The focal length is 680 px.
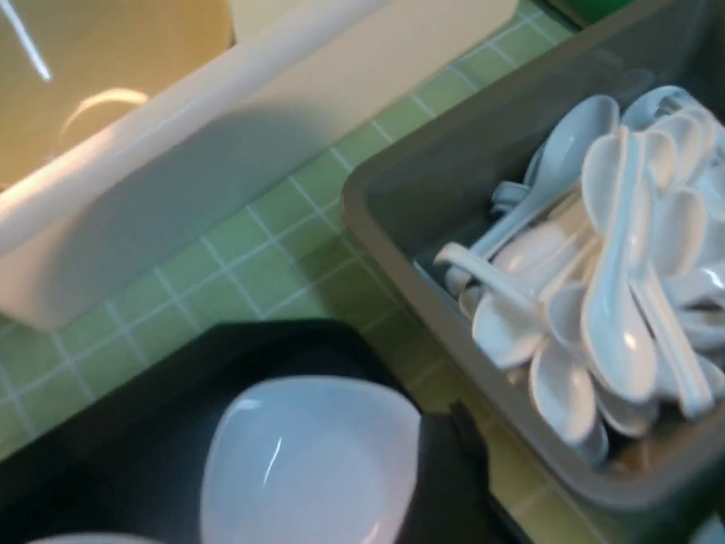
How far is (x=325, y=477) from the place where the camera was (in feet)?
1.337

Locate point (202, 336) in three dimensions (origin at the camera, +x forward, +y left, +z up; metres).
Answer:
(0.441, 0.104, -0.042)

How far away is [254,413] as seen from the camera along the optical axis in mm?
419

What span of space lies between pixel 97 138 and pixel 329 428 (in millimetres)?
214

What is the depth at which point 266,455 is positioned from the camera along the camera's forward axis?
0.415 meters

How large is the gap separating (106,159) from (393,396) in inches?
8.23

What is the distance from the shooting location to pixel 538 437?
13.24 inches

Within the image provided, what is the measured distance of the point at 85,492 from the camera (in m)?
0.403

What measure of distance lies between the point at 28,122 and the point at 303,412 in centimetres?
26.5

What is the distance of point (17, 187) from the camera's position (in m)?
0.321

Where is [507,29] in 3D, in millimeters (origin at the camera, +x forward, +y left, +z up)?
(562, -117, 196)

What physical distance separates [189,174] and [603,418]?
10.74 inches

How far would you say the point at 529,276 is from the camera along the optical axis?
41.5 centimetres

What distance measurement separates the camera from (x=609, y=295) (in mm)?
383

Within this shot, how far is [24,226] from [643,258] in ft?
1.068

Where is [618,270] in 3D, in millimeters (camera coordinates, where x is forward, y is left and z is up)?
(390, -143, 1)

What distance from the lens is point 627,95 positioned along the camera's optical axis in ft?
1.550

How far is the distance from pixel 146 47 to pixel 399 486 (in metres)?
0.332
